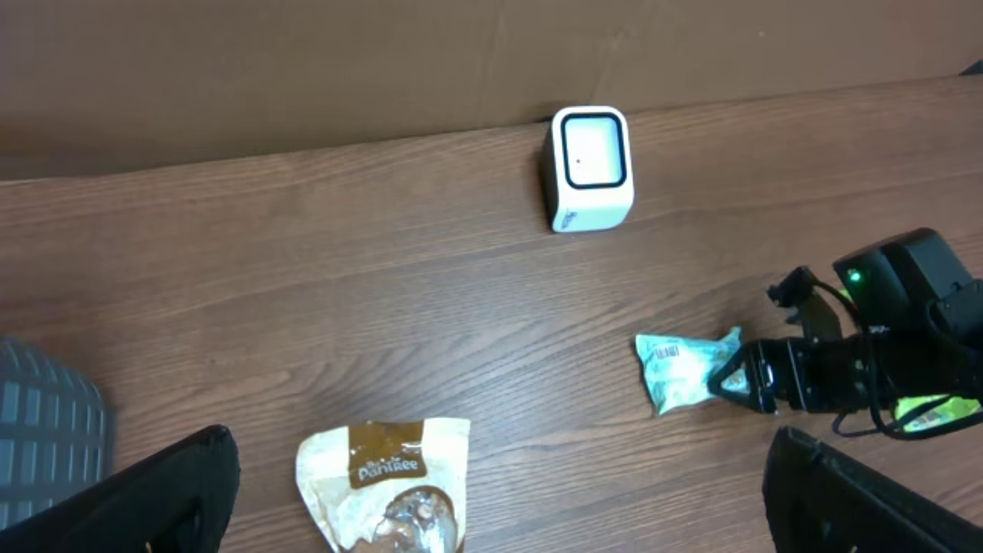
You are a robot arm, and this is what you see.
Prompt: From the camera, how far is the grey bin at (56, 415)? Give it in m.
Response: It's 0.359 metres away.

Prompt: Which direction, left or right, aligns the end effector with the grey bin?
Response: It's left for the grey bin.

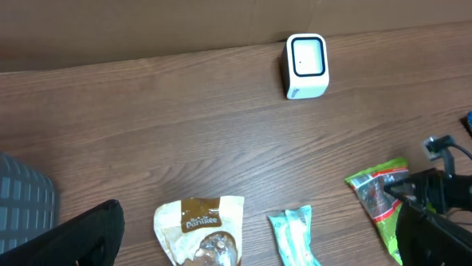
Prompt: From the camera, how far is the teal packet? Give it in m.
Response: It's 0.486 metres away.

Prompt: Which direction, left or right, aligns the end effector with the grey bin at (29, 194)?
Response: It's left for the grey bin.

